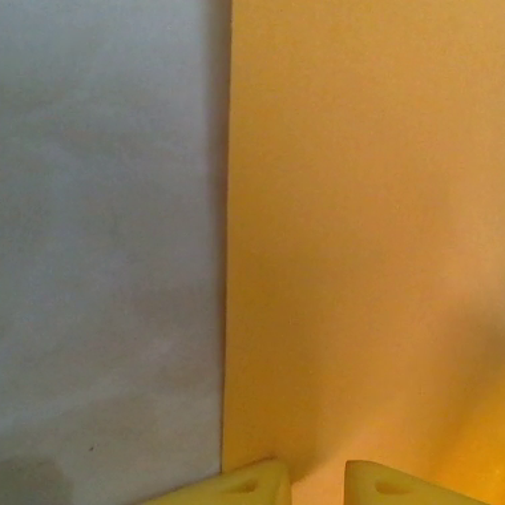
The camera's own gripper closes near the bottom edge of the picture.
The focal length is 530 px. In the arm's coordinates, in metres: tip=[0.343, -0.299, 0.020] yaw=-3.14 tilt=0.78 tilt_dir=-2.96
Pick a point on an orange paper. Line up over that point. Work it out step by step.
Orange paper: at (409, 106)
Where the gripper would land: (301, 475)
Offset right in the image ≈ 0.024 m
Offset up in the image ≈ 0.064 m
Image right, in the arm's axes = (cos(yaw), sin(yaw)) = (cos(-3.14), sin(-3.14)) = (-1.000, -0.002)
Image up, in the arm's axes = (-sin(yaw), cos(yaw)) = (0.002, -1.000)
Move = offset right · image right + offset up · image up = 0.024 · (-1.000, -0.002) + 0.064 · (0.002, -1.000) = (-0.024, -0.064) m
New position = tip + move = (0.343, -0.299) + (-0.024, -0.064) = (0.319, -0.363) m
Length of the move = √((-0.024)² + (-0.064)²) = 0.068 m
Lined up before moving (within 0.02 m)? 0.068 ≥ 0.02, so no
